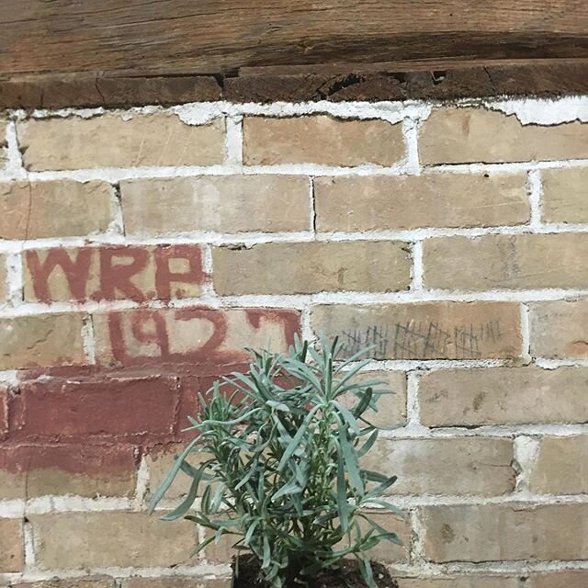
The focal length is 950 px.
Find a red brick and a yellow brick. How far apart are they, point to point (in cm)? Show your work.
Red brick: pixel (96, 408), depth ~ 97.3 cm
Yellow brick: pixel (421, 201), depth ~ 96.5 cm
Difference in the image plane ~ 39.4 cm
Depth difference = 97.3 - 96.5 = 0.8 cm
Straight-line distance = sqrt(difference in the image plane**2 + depth difference**2) = sqrt(39.4**2 + 0.8**2) = 39.4 cm
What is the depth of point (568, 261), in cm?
96.3
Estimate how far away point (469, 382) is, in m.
0.970
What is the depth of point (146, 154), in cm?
96.6
